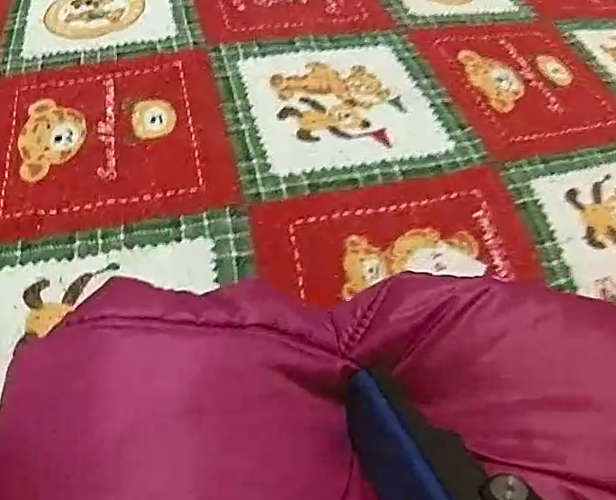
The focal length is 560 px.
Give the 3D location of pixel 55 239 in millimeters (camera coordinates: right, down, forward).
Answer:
(-77, -3, 159)

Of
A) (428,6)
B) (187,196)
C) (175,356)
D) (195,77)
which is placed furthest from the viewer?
(428,6)

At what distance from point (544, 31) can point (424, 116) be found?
4.58 inches

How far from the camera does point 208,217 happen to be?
17.1 cm

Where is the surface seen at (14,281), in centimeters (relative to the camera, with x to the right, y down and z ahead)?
(-8.6, 1.0, 14.8)

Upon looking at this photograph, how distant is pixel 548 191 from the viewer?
191mm

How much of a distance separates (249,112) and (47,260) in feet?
0.305

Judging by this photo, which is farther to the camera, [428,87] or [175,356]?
[428,87]

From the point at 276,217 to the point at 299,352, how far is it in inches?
2.57

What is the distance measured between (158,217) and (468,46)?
0.554 feet

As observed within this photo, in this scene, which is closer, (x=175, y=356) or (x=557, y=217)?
(x=175, y=356)

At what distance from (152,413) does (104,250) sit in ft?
0.253

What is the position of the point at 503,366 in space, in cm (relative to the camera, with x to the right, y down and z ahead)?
(4.5, 2.6, 11.9)

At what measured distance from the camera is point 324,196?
7.10 inches

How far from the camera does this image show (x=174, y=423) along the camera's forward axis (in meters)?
0.096

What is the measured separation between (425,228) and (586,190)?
0.074 meters

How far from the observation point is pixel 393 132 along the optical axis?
0.665 feet

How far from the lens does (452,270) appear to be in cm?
16.7

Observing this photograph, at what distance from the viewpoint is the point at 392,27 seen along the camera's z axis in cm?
24.8

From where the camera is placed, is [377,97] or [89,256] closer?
[89,256]

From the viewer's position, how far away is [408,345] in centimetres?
12.8

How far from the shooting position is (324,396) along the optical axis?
0.116m

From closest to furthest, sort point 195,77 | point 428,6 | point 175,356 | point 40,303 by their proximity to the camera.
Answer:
point 175,356 < point 40,303 < point 195,77 < point 428,6
